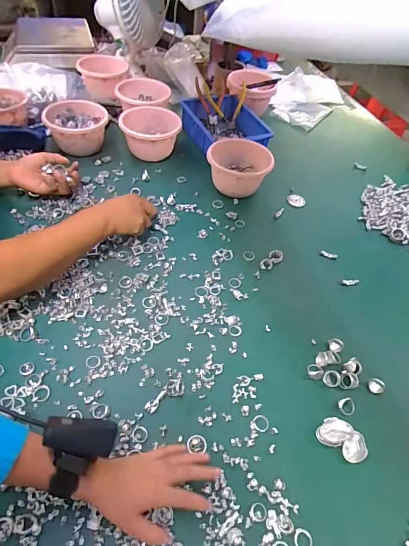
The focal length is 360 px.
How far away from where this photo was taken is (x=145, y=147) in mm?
864

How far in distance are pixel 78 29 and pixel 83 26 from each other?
5.6cm

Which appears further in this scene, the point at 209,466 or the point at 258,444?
the point at 258,444

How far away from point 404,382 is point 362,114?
94.7 centimetres

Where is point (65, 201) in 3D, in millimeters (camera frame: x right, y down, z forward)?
(-297, -152, 765)

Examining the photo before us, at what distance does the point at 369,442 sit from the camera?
50.9 centimetres

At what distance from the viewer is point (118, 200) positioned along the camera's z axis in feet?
2.13

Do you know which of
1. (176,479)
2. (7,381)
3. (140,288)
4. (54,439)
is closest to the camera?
(54,439)

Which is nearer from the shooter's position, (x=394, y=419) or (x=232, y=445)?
(x=232, y=445)

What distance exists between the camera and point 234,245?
0.74 meters

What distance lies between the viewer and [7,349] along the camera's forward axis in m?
0.55

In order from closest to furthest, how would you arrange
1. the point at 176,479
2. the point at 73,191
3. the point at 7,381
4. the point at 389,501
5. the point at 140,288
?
the point at 176,479, the point at 389,501, the point at 7,381, the point at 140,288, the point at 73,191

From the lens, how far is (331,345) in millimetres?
602

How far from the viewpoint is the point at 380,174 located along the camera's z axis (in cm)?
96.6

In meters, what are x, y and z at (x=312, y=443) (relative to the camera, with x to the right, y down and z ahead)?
(0.151, 0.238, 0.502)

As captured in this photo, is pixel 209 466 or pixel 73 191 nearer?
pixel 209 466

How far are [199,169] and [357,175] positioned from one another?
0.42m

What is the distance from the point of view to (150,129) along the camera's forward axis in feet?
3.00

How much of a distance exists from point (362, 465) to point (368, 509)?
0.05 metres

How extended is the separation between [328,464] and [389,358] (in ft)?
0.75

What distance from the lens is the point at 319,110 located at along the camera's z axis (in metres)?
1.14

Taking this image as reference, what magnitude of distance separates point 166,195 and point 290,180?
1.052 ft

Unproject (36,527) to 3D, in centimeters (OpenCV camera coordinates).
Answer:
(-19.1, 29.0, 40.9)
